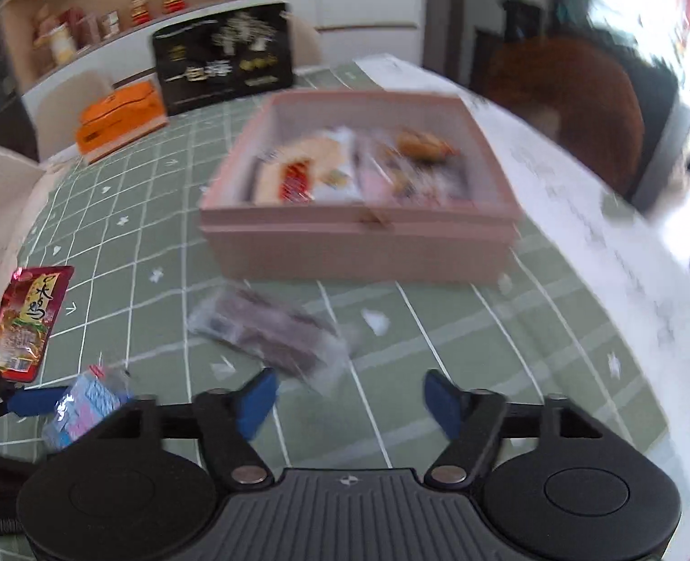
- What is the distance between the camera and pixel x=61, y=241?
A) 6.6 centimetres B) 3.2 centimetres C) 28.9 centimetres D) 13.8 centimetres
- C) 28.9 centimetres
- Pixel x=127, y=197 and pixel x=550, y=348: which one is nearer to the camera?
A) pixel x=550, y=348 B) pixel x=127, y=197
- A) pixel x=550, y=348
- Measure the straight-line distance from pixel x=639, y=312 to pixel x=105, y=116.
A) 15.6 centimetres B) 145.4 centimetres C) 69.2 centimetres D) 32.9 centimetres
- C) 69.2 centimetres
- Pixel x=422, y=462 or pixel x=639, y=312, which one's closer?
A) pixel x=422, y=462 B) pixel x=639, y=312
- A) pixel x=422, y=462
